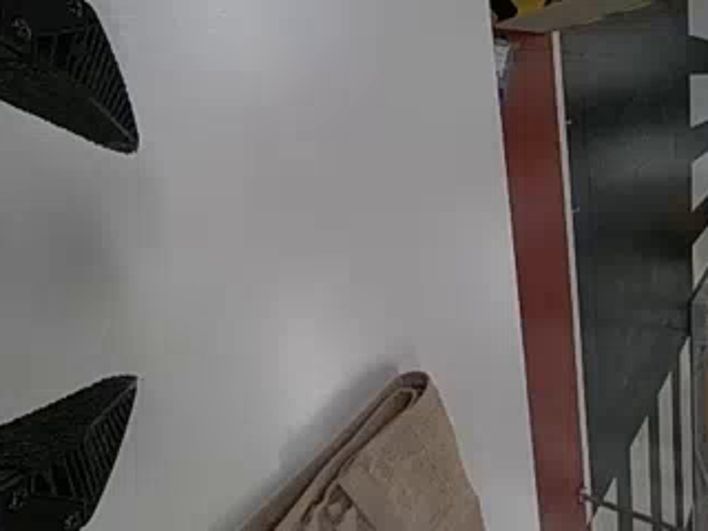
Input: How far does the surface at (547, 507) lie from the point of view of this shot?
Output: 2.80 m
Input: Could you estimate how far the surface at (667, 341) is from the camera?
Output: 4.92 m
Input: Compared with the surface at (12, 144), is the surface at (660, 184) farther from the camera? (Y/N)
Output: Y
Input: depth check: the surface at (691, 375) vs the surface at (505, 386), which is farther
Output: The surface at (691, 375)
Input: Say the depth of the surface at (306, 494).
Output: 0.31 m
